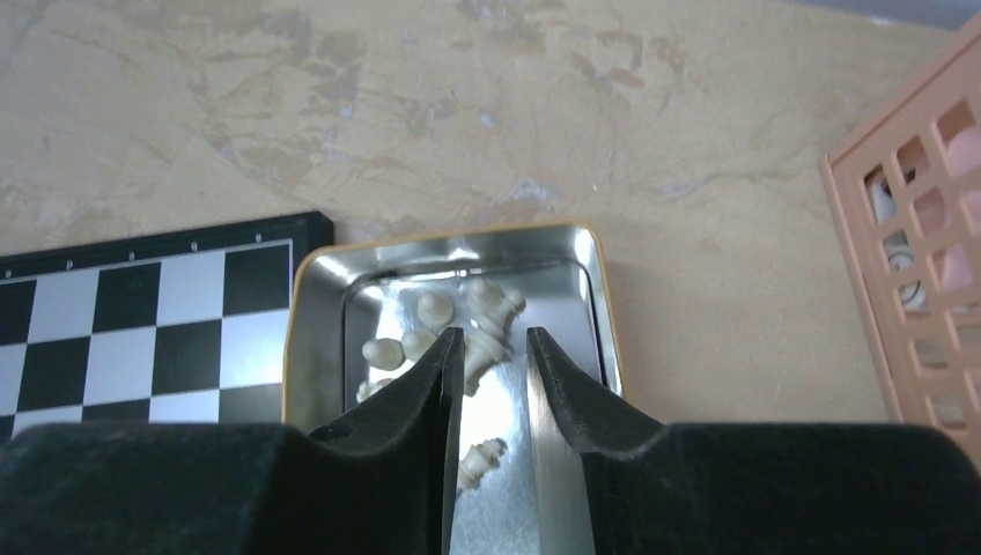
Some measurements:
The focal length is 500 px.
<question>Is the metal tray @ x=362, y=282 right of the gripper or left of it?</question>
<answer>Hmm, left.</answer>
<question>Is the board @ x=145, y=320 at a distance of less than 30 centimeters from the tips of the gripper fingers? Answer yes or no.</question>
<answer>yes</answer>
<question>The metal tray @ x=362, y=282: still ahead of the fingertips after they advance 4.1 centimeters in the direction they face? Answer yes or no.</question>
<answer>yes</answer>
